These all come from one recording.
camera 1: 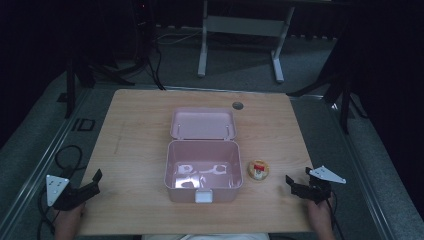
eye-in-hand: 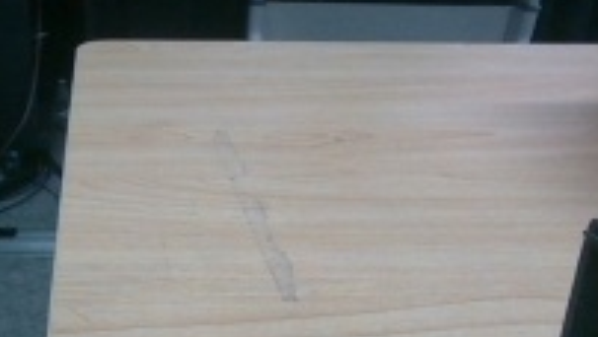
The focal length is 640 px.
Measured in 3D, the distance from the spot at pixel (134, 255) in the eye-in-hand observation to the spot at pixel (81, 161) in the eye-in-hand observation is 69 millimeters.
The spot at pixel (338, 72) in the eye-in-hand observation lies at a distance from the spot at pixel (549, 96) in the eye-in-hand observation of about 121 millimeters.
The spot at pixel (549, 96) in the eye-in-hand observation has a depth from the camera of 400 millimeters.
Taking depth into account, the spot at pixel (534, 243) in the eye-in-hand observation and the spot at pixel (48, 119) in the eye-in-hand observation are 1079 millimeters apart.
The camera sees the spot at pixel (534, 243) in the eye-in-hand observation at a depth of 254 millimeters.
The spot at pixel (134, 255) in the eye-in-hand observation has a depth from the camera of 208 millimeters.
